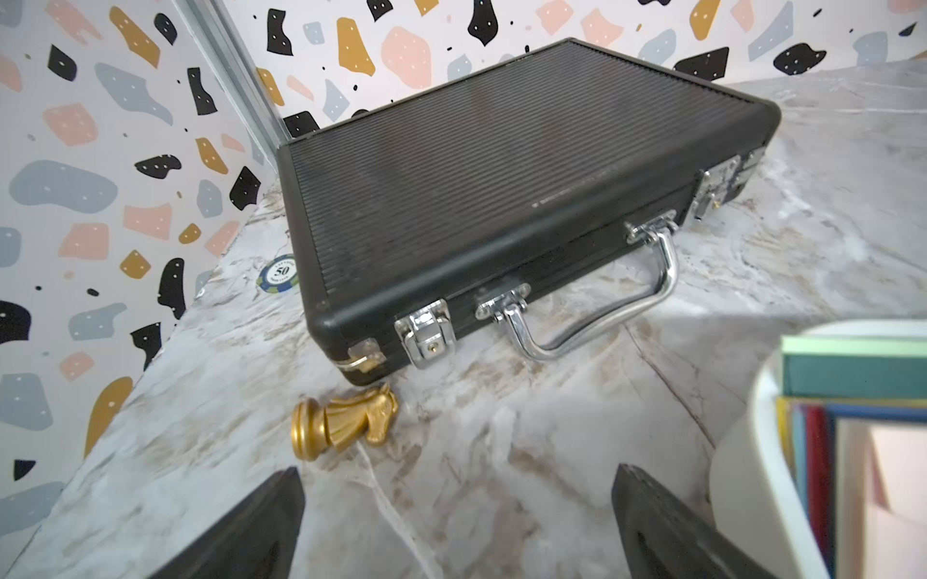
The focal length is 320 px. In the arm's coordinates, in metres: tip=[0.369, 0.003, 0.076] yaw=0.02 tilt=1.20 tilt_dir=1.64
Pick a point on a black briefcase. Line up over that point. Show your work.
Black briefcase: at (465, 198)
Going straight down, the gripper lands at: (478, 527)
Error right in the image ≈ 0.006 m (measured parallel to the ground, though from here the point appears left of the landing spot)
Error up in the image ≈ 0.137 m
Image right, in the arm's axes = (cos(yaw), sin(yaw)) = (cos(0.02), sin(0.02)) = (1.000, 0.020)
Image up, in the arm's axes = (-sin(yaw), cos(yaw)) = (-0.020, 1.000)
Move = error right × image right + error up × image up = 0.006 × (1.000, 0.020) + 0.137 × (-0.020, 1.000) = (0.003, 0.137) m
Target = tip + move = (0.369, 0.003) + (0.003, 0.137) = (0.372, 0.140) m
Length of the move = √(0.003² + 0.137²) = 0.137 m
Lined up already (within 0.02 m)? 0.137 ≥ 0.02, so no
